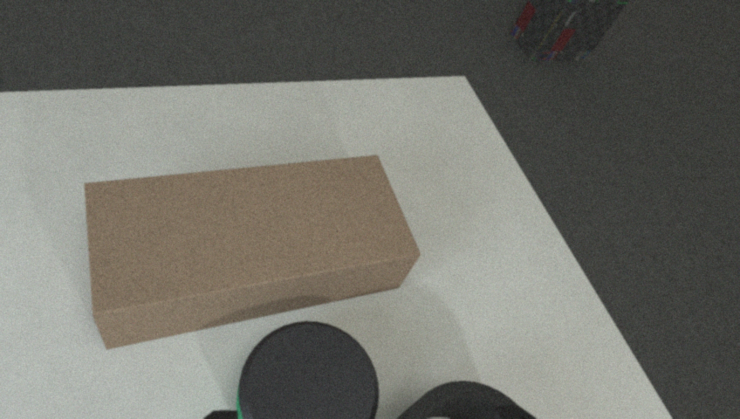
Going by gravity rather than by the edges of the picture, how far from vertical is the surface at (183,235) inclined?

90 deg

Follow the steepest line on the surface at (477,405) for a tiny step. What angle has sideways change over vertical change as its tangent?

0 deg

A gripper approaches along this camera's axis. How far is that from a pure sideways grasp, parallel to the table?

51 deg

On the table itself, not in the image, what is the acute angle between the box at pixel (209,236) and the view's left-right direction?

19 deg

